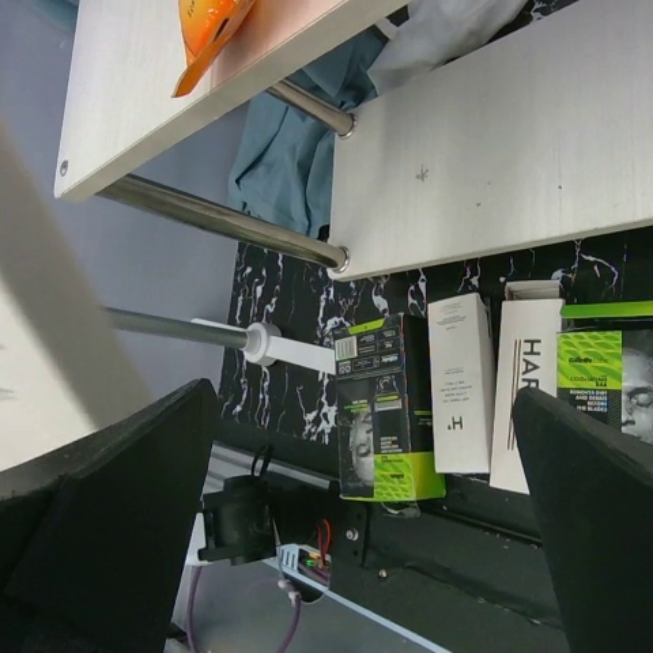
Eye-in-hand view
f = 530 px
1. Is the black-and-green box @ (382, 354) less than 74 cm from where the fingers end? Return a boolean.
true
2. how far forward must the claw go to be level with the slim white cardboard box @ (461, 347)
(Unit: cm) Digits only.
23.0
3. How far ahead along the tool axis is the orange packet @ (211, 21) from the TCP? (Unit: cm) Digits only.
14.5
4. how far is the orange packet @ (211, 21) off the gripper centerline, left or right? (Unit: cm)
left: 5.8
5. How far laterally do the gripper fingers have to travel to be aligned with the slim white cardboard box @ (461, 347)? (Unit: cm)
right: 9.2
